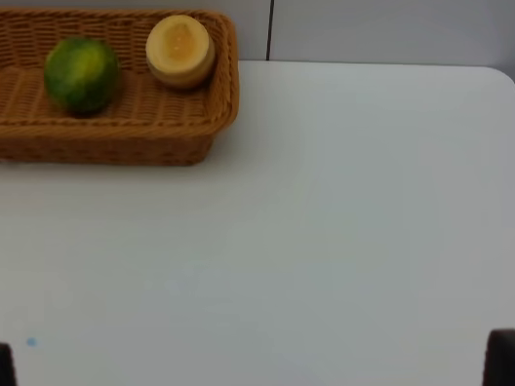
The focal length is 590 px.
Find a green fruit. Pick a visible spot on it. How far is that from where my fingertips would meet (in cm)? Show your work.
Where the fingertips would meet: at (251, 367), depth ≈ 12.0 cm
Green fruit: at (82, 71), depth ≈ 53.6 cm
Ahead = object depth - fingertip depth = 53.6 - 12.0 = 41.6 cm
Right of the fingertips ≈ -13.8 cm
Down from the fingertips ≈ -16.2 cm
Total distance = sqrt(ahead^2 + right^2 + down^2) = sqrt(41.6^2 + (-13.8)^2 + (-16.2)^2) = 46.7 cm
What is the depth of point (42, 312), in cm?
43.0
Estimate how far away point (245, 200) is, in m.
0.51
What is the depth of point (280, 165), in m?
0.54
